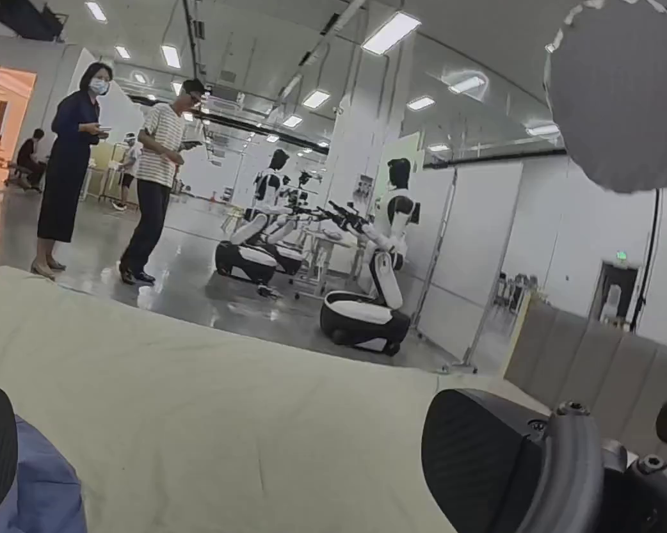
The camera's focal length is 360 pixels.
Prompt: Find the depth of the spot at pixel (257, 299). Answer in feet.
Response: 11.5

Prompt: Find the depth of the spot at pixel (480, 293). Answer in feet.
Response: 10.3

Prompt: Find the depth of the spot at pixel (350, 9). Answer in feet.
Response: 15.7

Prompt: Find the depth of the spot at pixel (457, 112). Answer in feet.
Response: 28.6

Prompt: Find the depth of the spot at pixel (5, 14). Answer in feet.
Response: 11.0

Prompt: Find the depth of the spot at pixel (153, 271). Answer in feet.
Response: 10.4

